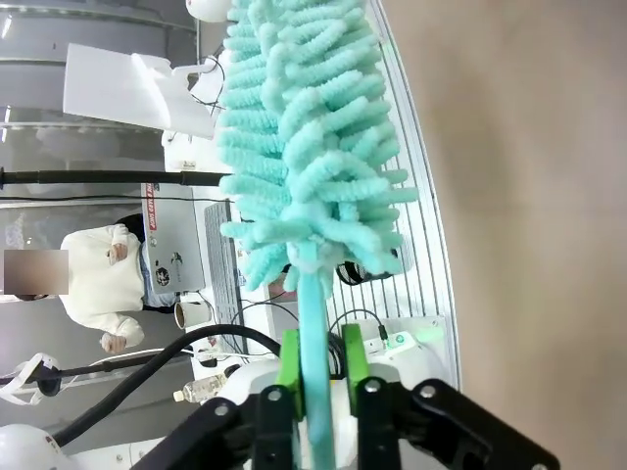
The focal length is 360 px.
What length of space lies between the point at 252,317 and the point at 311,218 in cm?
75.8

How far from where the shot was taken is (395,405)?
0.096 m

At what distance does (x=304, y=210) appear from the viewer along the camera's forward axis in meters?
0.118

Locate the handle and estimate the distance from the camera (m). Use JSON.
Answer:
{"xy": [311, 323], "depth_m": 0.127}

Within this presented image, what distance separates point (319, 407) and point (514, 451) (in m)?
0.067

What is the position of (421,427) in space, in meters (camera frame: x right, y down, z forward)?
(0.034, 0.054, 0.093)

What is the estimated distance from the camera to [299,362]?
122 mm

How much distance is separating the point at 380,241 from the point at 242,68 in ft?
0.301

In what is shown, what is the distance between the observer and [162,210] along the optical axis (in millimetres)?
925

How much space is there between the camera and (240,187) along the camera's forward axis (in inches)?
4.89

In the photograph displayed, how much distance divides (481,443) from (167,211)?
3.195 feet

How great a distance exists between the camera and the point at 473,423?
8.1 cm

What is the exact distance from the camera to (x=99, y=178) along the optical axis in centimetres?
42.6

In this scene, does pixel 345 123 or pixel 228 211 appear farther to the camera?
pixel 228 211

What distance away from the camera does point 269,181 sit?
12.7 centimetres

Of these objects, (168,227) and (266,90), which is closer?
(266,90)

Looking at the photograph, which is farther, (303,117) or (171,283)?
(171,283)

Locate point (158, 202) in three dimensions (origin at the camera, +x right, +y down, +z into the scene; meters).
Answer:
(-0.409, -0.120, 0.918)
